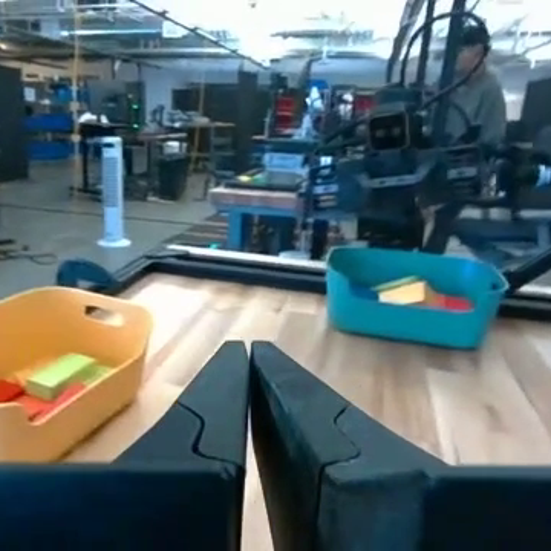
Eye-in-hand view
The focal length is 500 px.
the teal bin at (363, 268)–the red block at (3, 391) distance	48.9 centimeters
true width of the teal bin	18.9 centimeters
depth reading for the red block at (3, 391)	43.3 centimeters
